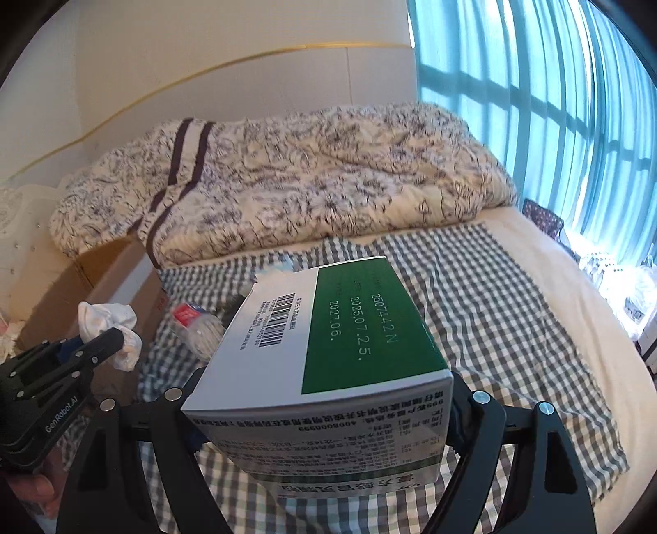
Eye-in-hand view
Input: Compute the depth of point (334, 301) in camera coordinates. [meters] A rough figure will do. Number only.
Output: 0.11
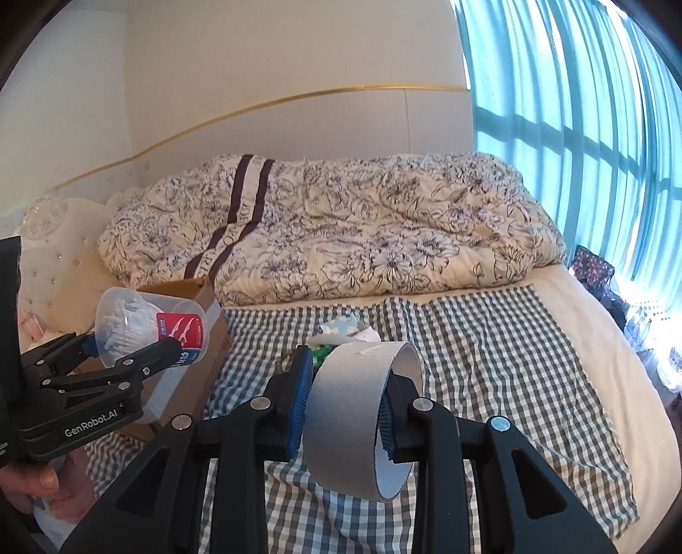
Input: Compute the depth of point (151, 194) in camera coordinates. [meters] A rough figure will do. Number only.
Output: 0.83
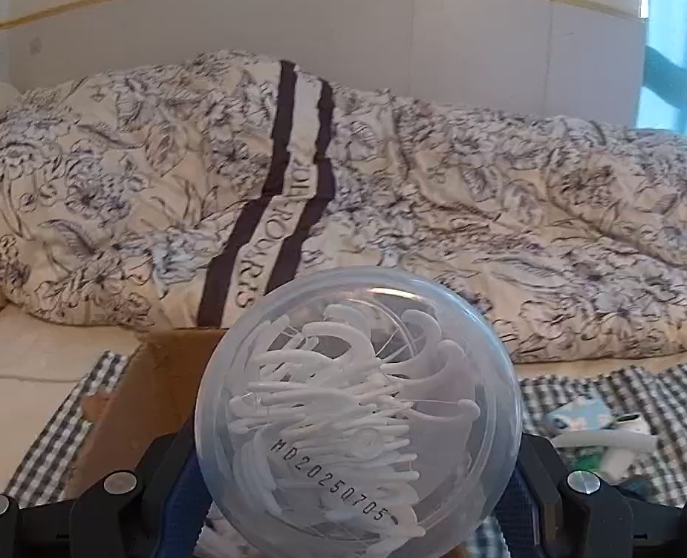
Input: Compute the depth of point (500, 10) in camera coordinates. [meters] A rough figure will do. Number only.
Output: 1.05
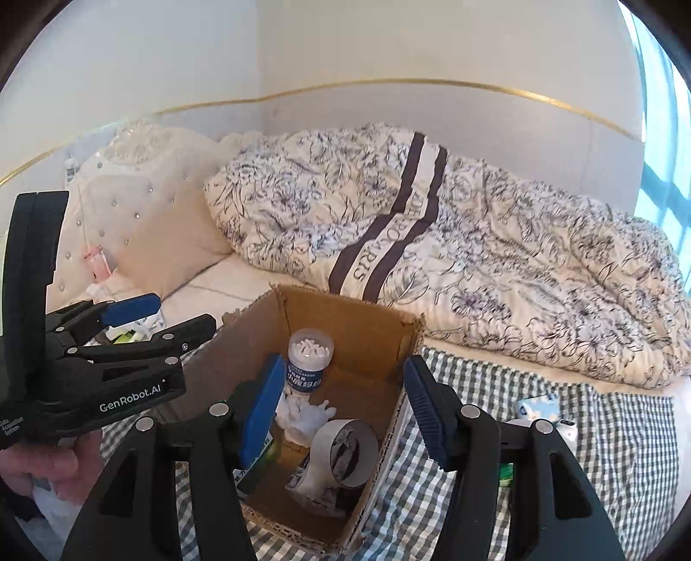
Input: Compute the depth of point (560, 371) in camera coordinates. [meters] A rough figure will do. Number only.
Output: 0.37
